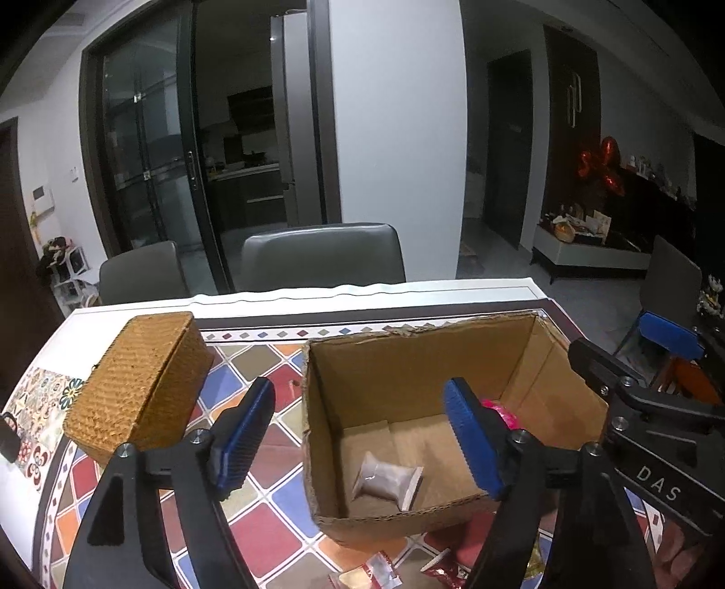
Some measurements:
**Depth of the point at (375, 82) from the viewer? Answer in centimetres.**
88.6 centimetres

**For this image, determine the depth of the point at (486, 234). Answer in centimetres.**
282.2 centimetres

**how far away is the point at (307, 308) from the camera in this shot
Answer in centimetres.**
53.1 centimetres

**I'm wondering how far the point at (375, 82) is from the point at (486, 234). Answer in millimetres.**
2367 millimetres

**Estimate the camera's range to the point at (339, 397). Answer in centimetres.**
26.8 centimetres

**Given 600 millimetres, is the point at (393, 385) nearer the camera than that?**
yes

